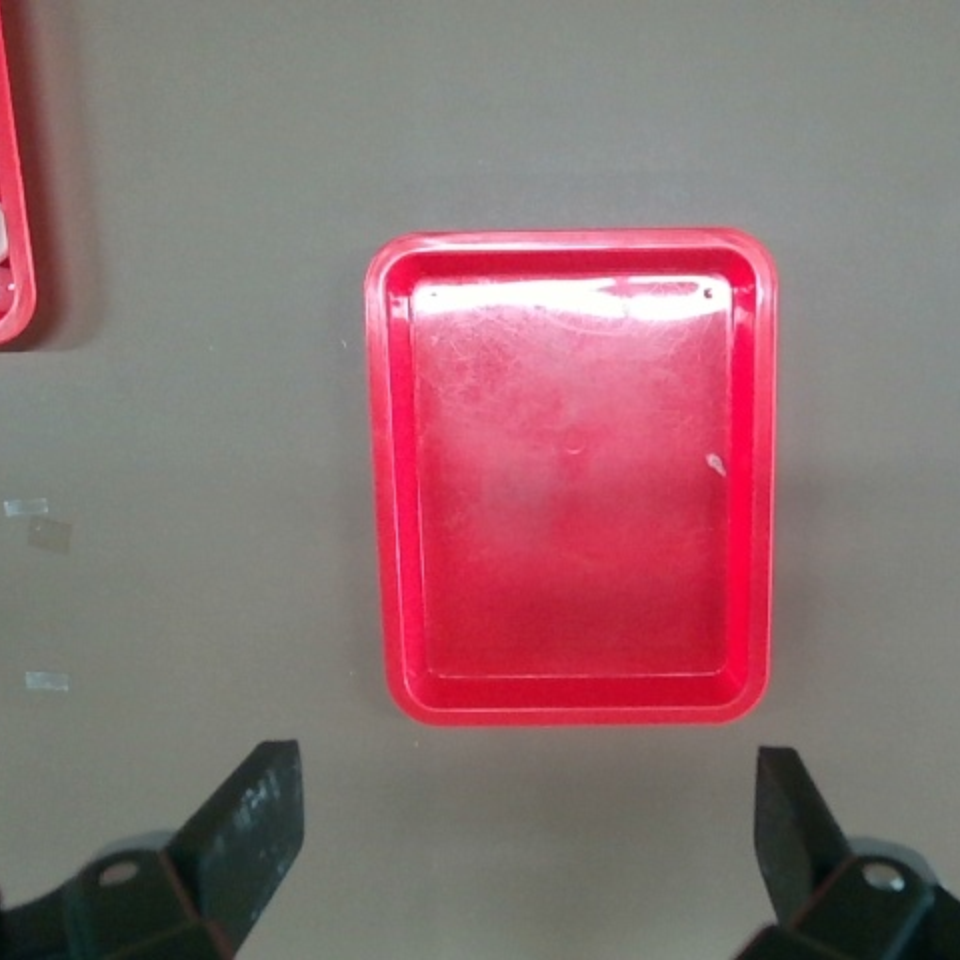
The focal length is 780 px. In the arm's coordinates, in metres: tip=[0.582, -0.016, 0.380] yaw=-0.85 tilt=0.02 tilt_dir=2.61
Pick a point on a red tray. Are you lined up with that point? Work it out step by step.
Red tray: pixel (573, 385)
Going straight down, the gripper lands at: (579, 501)
Gap right in the picture ≈ -0.004 m
Gap up in the picture ≈ 0.081 m
Picture right, in the arm's axes = (cos(yaw), sin(yaw)) = (cos(-0.85), sin(-0.85)) = (0.660, -0.751)
Picture up, in the arm's axes = (-sin(yaw), cos(yaw)) = (0.751, 0.660)
Move = gap right × picture right + gap up × picture up = -0.004 × (0.660, -0.751) + 0.081 × (0.751, 0.660) = (0.058, 0.056) m
Target = tip + move = (0.582, -0.016) + (0.058, 0.056) = (0.640, 0.040) m
Distance to move = √(0.058² + 0.056²) = 0.081 m
Lined up (within 0.02 m)? 0.081 ≥ 0.02, so no
